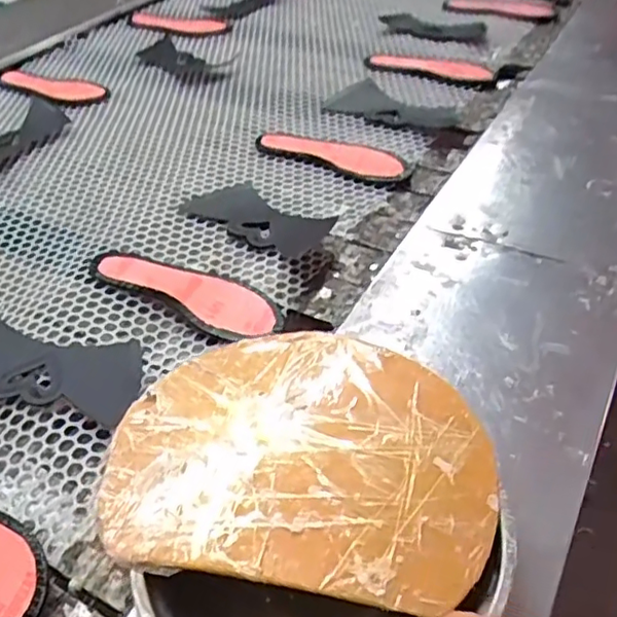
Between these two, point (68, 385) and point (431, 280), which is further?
point (431, 280)

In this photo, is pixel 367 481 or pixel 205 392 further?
pixel 205 392

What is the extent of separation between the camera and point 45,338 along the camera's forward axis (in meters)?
0.603

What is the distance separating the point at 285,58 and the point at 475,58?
0.342 m

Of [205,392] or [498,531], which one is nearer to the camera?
[498,531]

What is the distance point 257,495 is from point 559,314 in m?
0.352

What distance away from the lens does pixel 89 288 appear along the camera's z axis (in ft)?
2.153

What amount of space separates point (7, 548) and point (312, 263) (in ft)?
1.326

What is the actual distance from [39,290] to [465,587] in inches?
20.94

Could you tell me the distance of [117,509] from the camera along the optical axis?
1.224 ft

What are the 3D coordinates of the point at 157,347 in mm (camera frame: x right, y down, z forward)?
(-149, 38, 616)

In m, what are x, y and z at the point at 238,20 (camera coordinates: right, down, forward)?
(-0.145, -0.589, 1.317)

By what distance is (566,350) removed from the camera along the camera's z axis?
55.1 centimetres

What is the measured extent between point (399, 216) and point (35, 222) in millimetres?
444

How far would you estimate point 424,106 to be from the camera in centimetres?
98.8

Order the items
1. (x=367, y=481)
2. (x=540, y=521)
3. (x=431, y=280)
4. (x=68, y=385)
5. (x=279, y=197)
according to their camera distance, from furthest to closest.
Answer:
1. (x=279, y=197)
2. (x=431, y=280)
3. (x=68, y=385)
4. (x=540, y=521)
5. (x=367, y=481)

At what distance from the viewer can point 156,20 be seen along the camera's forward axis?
4.307ft

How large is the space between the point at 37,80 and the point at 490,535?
106.0 cm

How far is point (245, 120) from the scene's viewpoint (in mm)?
955

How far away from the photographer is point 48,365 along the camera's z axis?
558 mm

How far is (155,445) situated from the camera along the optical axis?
0.406m

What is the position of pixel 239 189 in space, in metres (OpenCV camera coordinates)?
(-0.090, -0.153, 0.821)

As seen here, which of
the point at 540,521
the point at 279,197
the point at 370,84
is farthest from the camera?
the point at 370,84
